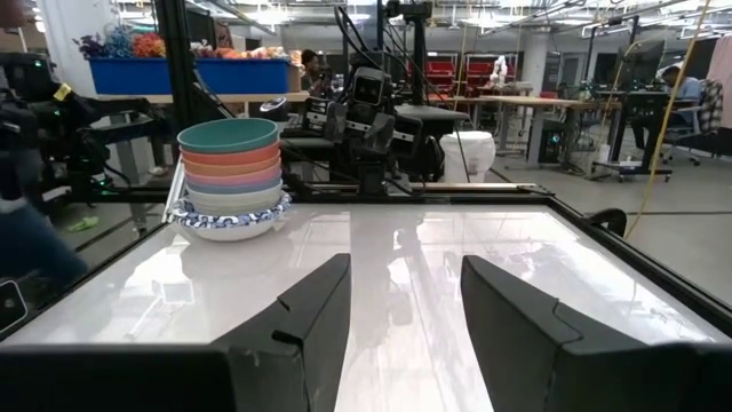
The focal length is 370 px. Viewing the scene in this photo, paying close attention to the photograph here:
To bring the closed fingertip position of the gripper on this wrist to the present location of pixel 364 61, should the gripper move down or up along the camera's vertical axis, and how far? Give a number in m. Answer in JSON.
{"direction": "up", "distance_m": 0.267}

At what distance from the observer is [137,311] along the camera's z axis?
0.450 meters

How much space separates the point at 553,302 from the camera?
0.074 meters

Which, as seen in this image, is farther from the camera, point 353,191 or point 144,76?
point 144,76

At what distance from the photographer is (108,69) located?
1861 millimetres

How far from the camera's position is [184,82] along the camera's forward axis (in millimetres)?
681

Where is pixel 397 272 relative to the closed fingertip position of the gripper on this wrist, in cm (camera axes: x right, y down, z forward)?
(3.1, 7.9, 44.4)

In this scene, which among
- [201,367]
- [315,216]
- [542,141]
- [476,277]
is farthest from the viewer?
[542,141]

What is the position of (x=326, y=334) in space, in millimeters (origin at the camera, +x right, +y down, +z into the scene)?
(-9, 25, 73)

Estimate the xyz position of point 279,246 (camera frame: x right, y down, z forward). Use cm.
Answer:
(-15.4, 6.7, 63.1)

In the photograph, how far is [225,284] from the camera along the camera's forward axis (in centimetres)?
51.5

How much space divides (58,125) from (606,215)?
41.70 inches

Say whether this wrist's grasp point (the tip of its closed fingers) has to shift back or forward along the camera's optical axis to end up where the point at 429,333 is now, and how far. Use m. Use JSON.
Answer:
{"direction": "forward", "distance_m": 0.314}

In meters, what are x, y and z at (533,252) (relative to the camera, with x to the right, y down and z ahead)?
(0.274, 0.075, 0.613)

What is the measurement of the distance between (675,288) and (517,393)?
0.567 meters

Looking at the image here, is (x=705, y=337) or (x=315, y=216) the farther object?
(x=315, y=216)

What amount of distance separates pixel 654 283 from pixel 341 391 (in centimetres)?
47.1

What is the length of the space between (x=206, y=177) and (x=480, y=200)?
23.70 inches

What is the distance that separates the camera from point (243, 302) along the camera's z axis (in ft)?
1.558

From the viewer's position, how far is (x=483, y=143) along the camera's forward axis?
3055mm

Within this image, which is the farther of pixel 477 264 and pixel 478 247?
pixel 478 247

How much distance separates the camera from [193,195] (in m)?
0.586

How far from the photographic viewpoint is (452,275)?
1.795ft

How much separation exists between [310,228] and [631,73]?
587.3 cm

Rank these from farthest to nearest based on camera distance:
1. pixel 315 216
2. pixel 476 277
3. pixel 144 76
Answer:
1. pixel 144 76
2. pixel 315 216
3. pixel 476 277

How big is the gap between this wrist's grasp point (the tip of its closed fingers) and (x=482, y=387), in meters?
0.302

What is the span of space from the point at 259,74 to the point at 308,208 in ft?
4.754
